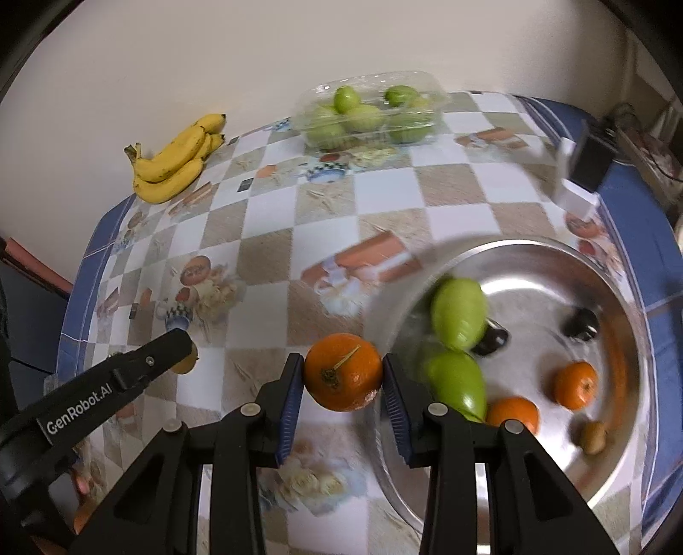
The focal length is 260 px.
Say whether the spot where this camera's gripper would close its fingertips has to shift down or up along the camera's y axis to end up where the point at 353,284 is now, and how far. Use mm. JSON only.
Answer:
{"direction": "up", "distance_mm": 44}

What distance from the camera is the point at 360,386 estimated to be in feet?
0.340

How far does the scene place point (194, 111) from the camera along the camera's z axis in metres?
0.332

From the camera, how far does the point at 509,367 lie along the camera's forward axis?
160 millimetres

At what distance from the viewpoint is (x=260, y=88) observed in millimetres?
317

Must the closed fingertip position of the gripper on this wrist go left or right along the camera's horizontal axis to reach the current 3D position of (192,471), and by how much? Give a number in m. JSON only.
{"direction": "left", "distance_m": 0.047}

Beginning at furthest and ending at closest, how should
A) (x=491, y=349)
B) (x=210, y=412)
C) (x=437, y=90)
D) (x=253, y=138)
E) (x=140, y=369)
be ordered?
1. (x=253, y=138)
2. (x=437, y=90)
3. (x=210, y=412)
4. (x=491, y=349)
5. (x=140, y=369)

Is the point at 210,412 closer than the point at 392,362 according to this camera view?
No

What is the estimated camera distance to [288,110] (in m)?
0.361

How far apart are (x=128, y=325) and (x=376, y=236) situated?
35.6 centimetres

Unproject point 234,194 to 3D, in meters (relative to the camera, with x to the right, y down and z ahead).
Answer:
(-0.140, -0.131, 0.311)

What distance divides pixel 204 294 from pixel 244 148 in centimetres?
26.3

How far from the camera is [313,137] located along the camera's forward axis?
0.888ft

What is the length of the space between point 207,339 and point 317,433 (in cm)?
14.5

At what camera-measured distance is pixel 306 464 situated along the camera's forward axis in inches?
6.71

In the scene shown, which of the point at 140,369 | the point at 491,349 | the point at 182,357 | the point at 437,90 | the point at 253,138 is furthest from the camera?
the point at 253,138

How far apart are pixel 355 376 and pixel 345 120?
26.3 centimetres

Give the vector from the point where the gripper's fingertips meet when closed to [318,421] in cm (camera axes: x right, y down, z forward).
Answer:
(-1.8, 6.1, 5.4)

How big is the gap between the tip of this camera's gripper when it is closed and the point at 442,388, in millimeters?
67

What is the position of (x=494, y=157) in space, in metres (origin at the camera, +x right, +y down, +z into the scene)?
(0.179, -0.157, 0.234)

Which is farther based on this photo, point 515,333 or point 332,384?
point 515,333

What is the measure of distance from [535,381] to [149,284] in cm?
45.0

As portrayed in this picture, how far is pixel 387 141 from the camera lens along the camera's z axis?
272 millimetres

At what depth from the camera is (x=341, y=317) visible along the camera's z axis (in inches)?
8.31

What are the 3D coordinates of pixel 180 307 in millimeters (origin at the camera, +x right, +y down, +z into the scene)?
(-186, 16, 265)

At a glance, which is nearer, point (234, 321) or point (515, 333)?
point (515, 333)

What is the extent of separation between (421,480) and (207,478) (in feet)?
0.623
